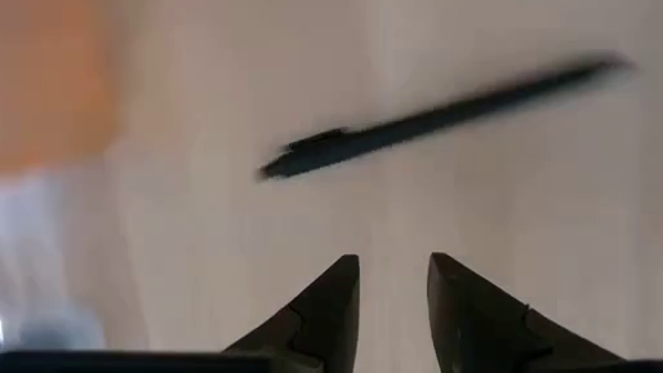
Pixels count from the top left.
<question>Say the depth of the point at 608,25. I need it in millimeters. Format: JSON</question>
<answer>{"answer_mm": 143}</answer>
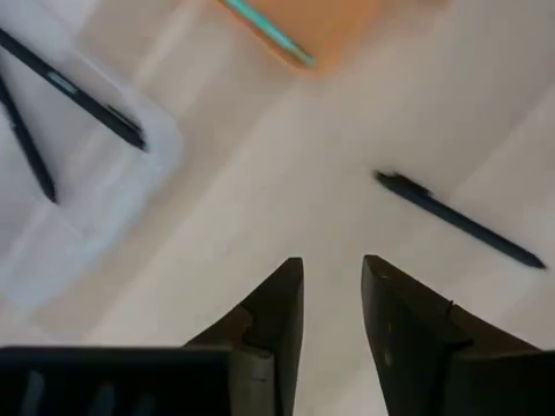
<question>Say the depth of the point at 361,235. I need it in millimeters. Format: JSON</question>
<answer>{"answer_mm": 283}</answer>
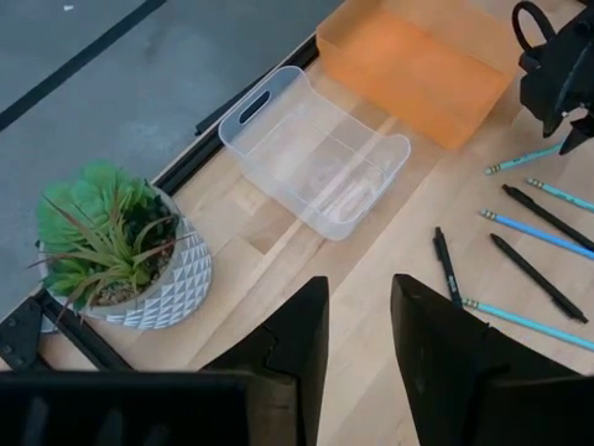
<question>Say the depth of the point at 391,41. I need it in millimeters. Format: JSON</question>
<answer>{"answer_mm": 617}</answer>
